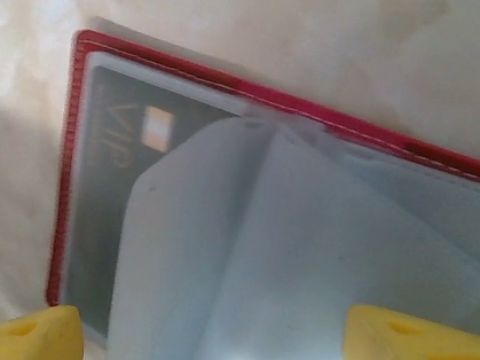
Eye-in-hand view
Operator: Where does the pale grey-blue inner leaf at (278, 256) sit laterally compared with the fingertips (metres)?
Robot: 0.016 m to the right
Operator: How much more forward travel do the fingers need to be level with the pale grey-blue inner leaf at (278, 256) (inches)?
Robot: roughly 0.7 in
